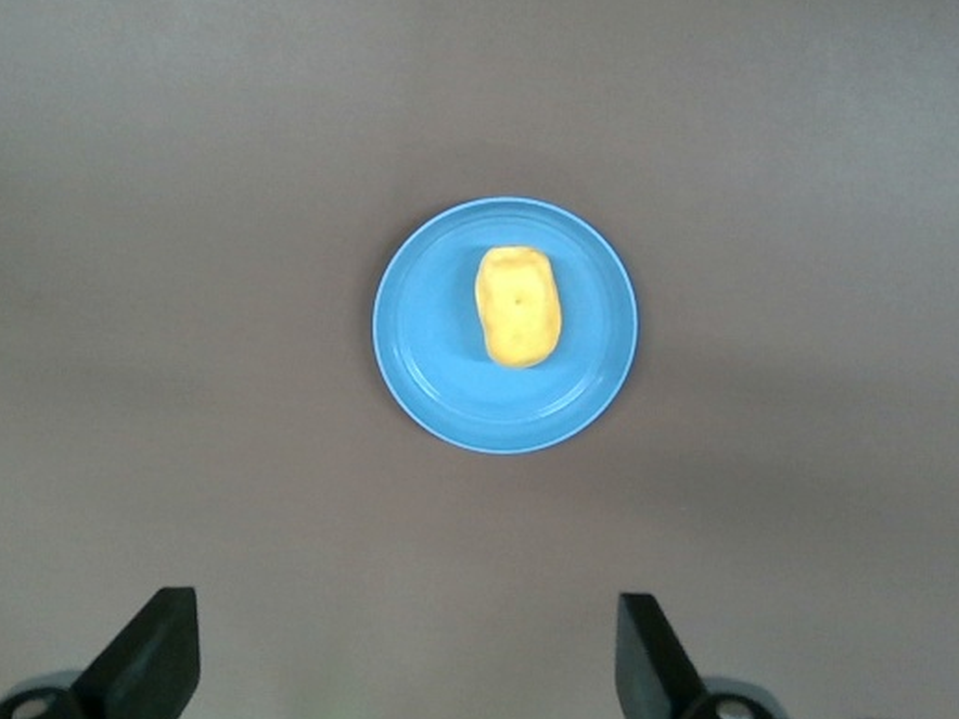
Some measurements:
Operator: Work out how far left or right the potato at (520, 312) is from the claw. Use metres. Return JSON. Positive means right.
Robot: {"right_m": 0.055}
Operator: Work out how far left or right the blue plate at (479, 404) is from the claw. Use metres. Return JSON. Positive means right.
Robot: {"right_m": 0.029}
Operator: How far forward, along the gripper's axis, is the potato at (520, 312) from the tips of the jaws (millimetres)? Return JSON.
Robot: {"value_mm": 346}
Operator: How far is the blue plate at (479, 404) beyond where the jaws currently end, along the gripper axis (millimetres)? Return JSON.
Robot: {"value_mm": 406}
